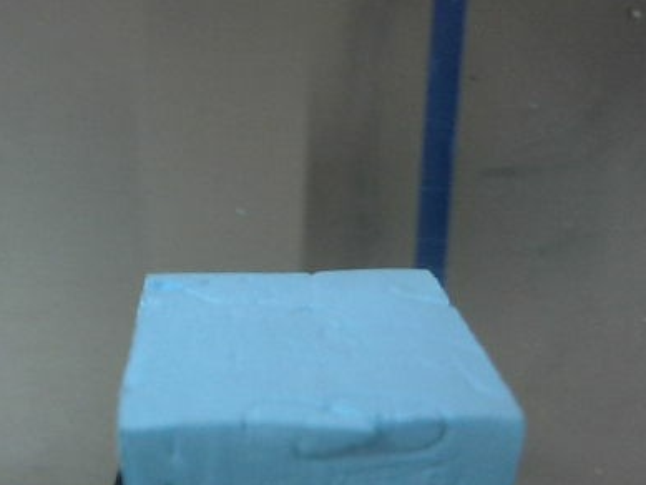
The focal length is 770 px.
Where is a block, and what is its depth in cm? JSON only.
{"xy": [323, 427], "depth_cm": 11.2}
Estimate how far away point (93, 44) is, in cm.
22.5
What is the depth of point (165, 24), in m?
0.22
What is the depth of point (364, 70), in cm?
22.6
